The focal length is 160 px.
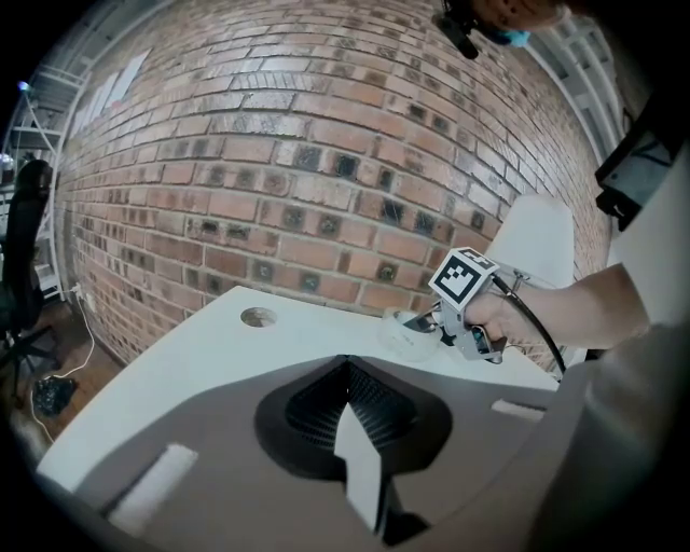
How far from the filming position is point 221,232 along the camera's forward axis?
0.940 ft

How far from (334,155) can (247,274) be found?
0.295 meters

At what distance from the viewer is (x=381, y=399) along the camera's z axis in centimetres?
7.0

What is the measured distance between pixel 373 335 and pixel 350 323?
4.9 cm

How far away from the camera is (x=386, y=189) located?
28.8 cm

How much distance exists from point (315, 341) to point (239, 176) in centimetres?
33.9

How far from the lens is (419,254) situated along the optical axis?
328 millimetres

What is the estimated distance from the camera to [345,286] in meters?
0.336

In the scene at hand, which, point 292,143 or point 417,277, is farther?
point 417,277

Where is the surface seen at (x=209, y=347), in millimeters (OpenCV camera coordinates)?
(-165, 89, 157)

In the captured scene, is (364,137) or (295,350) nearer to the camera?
(295,350)

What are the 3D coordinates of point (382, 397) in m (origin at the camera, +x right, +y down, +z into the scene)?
(0.019, 0.061, 0.069)

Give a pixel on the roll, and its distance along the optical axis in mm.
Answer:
(409,335), 235 mm

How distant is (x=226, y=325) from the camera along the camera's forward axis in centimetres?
20.4

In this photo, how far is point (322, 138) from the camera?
0.835 feet

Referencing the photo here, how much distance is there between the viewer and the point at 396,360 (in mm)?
232

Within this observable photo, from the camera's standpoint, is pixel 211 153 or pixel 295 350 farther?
pixel 211 153

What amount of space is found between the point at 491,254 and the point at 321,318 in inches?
14.23
